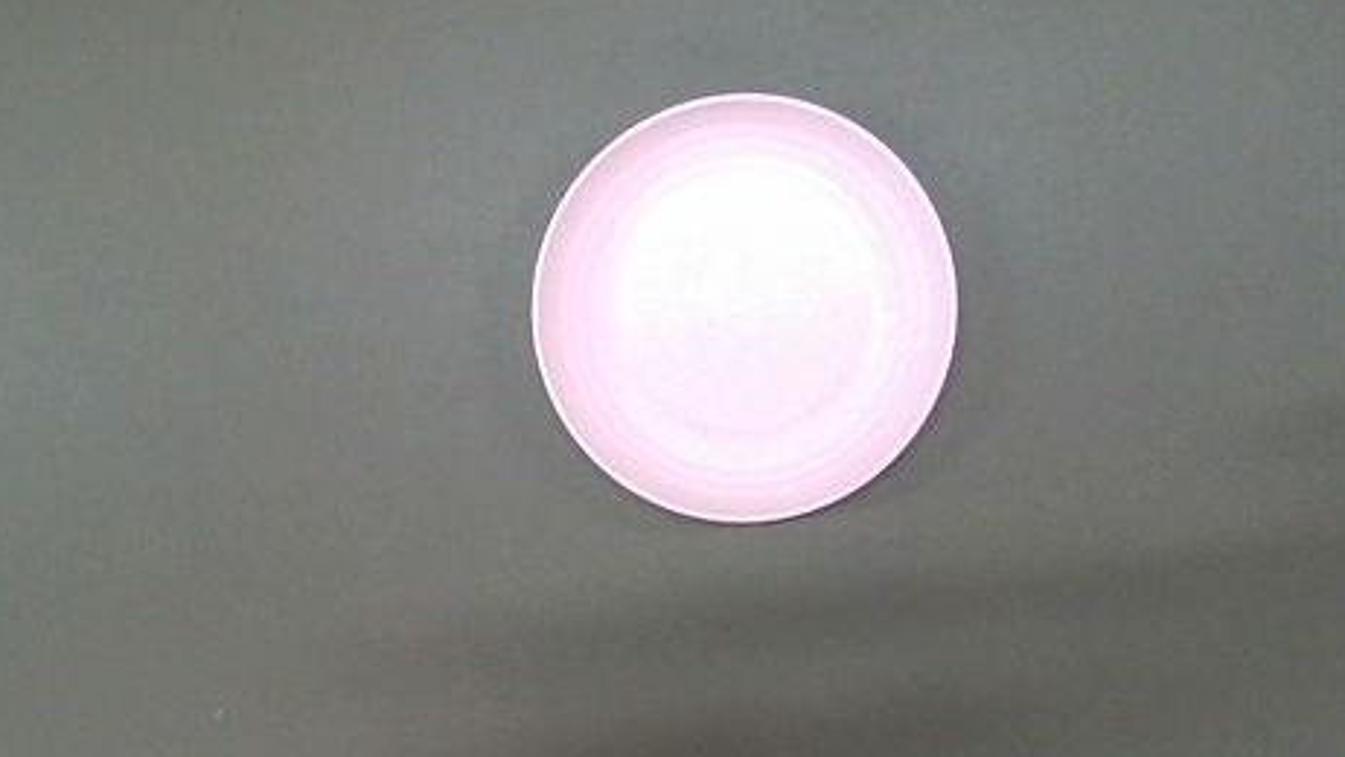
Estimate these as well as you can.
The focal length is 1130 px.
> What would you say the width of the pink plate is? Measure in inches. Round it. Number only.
8
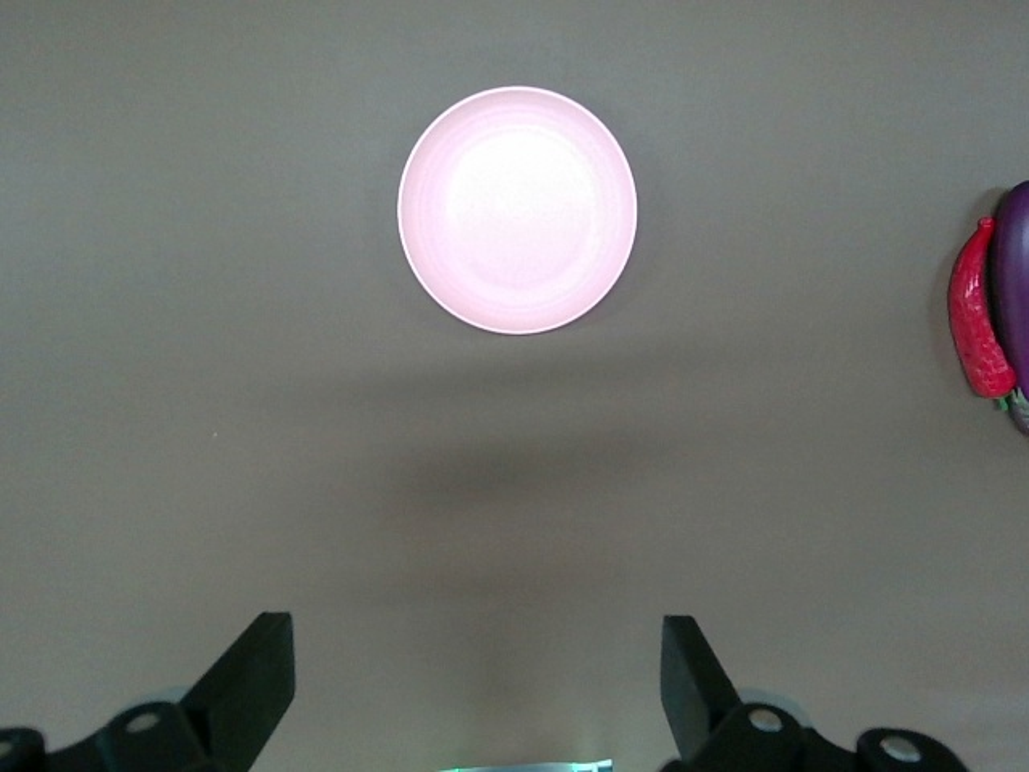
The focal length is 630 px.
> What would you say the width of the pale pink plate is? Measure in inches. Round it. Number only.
8
